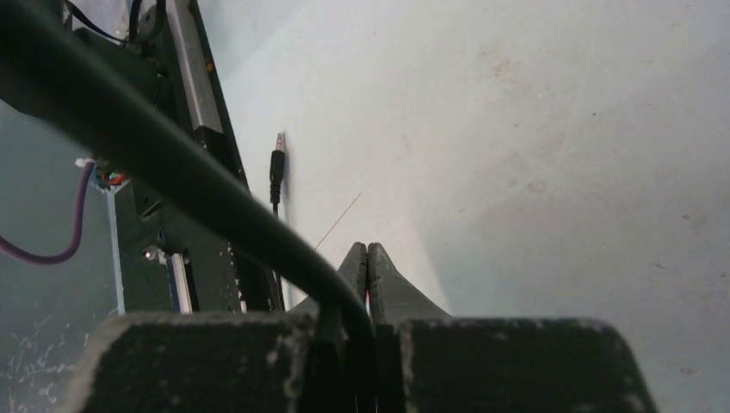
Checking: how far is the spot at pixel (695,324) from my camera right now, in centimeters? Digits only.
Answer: 12.6
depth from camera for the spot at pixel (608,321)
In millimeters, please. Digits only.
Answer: 138
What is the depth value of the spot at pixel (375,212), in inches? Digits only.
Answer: 7.8
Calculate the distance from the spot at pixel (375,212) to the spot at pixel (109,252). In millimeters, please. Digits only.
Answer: 258
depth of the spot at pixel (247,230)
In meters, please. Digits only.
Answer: 0.049
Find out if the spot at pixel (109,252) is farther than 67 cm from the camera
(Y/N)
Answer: N.
